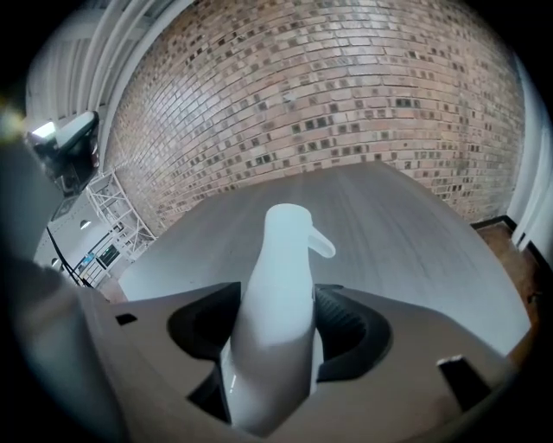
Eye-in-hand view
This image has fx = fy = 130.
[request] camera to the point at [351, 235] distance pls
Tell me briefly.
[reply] About 0.238m from the camera.
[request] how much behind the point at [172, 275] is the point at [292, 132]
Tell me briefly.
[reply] 0.371m.
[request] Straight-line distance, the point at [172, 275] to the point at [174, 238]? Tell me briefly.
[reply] Looks like 0.270m.
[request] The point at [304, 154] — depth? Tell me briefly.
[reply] Around 0.716m.
